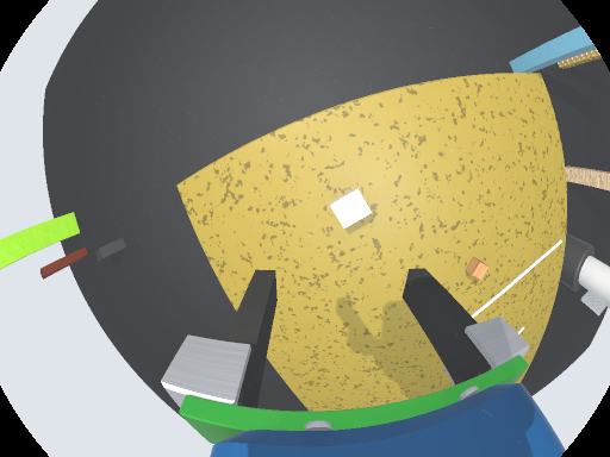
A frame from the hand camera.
> Which one is closer up, the spot at pixel column 103, row 99 or the spot at pixel column 348, row 224?
The spot at pixel column 348, row 224
> Estimate depth: the spot at pixel column 316, row 42. I need it in centimeters.
Roughly 82.9 cm
> What margin of depth does the spot at pixel column 275, row 343 have over the block at pixel column 350, row 207? I need it in centimeters.
Roughly 7.8 cm
> the depth at the spot at pixel column 518, row 126? I need it in centimeters.
Roughly 13.4 cm
> Say the depth of the spot at pixel column 414, row 108. I need it in centimeters.
Roughly 15.9 cm
> how far between the block at pixel column 350, row 207 and the spot at pixel column 518, row 126
I need it in centimeters.
Roughly 23.0 cm
